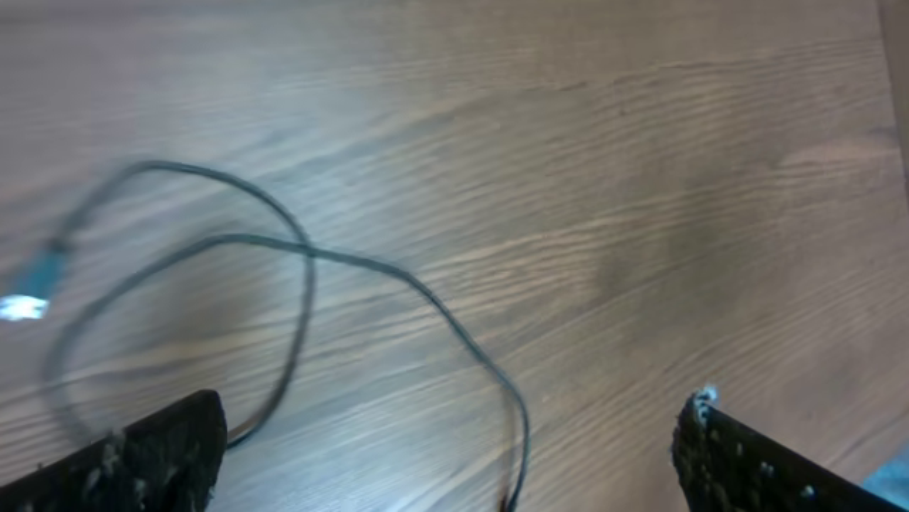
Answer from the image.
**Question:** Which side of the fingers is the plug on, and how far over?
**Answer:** left: 9.9 inches

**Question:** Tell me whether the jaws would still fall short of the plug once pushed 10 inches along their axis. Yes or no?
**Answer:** no

